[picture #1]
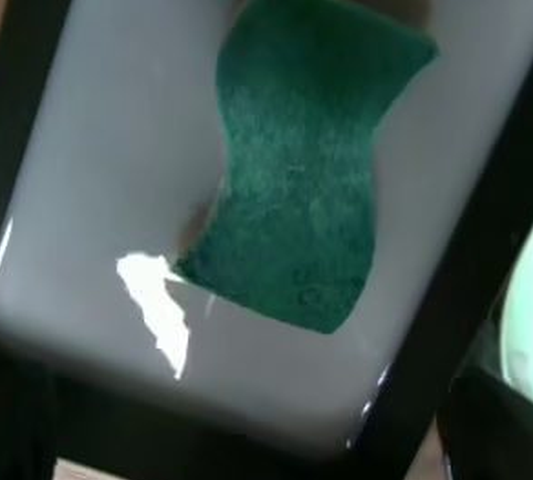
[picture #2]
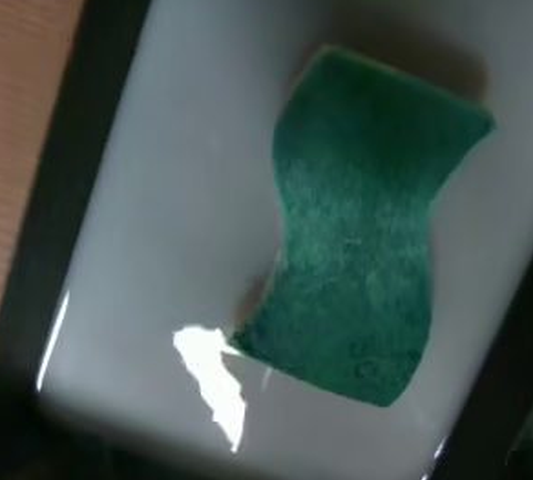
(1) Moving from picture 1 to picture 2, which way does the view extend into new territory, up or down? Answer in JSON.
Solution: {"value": "up"}
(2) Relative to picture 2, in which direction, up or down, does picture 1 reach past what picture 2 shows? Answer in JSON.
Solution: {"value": "down"}
